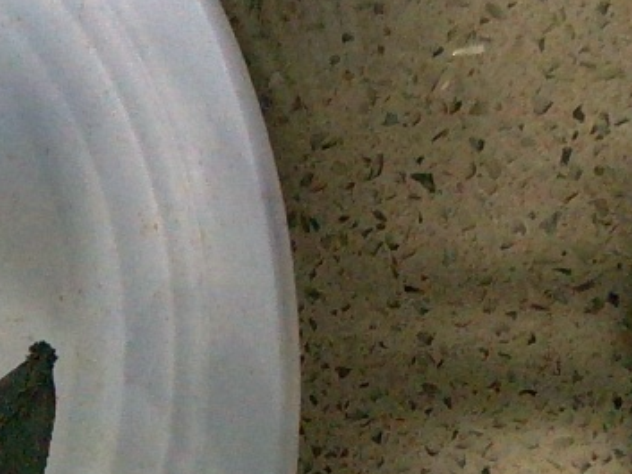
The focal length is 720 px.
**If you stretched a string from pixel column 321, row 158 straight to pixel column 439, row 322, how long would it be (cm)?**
3.2 centimeters

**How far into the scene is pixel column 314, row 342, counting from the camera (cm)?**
11.2 centimeters

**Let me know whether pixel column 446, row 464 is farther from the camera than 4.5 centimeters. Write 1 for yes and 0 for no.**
1

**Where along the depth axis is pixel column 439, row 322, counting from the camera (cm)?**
11.1 centimeters

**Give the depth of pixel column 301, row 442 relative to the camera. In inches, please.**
4.4 inches

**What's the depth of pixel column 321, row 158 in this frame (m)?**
0.114 meters

